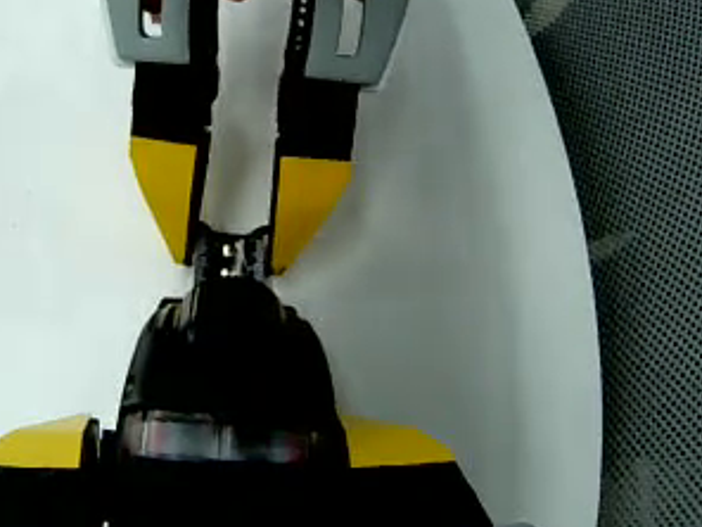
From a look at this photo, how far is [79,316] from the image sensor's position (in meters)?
0.158

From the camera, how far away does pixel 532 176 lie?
0.736ft

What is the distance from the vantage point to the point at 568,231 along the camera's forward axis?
0.221 metres

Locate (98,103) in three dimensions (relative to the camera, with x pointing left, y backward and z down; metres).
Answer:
(0.104, -0.182, -0.065)

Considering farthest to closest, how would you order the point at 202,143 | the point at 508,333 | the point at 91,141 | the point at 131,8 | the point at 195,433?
1. the point at 508,333
2. the point at 91,141
3. the point at 202,143
4. the point at 131,8
5. the point at 195,433

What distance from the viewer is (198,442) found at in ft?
0.272

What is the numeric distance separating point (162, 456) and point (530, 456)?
155mm

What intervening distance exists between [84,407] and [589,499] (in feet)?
0.674

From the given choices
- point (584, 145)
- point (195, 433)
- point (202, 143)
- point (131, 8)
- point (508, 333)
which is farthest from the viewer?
point (584, 145)

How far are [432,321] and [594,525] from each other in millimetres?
126

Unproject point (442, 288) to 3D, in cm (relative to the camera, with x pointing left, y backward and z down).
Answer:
(-3.6, -19.6, 1.0)

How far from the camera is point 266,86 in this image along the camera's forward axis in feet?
0.667

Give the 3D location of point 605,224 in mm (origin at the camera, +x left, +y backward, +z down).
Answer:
(-136, -243, -15)

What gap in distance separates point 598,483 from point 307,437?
0.554 ft

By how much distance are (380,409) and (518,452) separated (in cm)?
6.2

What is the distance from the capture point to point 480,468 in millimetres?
179

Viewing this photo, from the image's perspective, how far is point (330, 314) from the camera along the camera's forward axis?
182 millimetres

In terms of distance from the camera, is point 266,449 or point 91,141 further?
point 91,141

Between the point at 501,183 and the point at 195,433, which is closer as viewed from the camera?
the point at 195,433

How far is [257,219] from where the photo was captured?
0.185 meters

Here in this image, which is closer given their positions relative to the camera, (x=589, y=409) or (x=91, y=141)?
(x=91, y=141)

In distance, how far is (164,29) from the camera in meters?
0.120

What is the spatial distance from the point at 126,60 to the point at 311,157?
0.060 metres
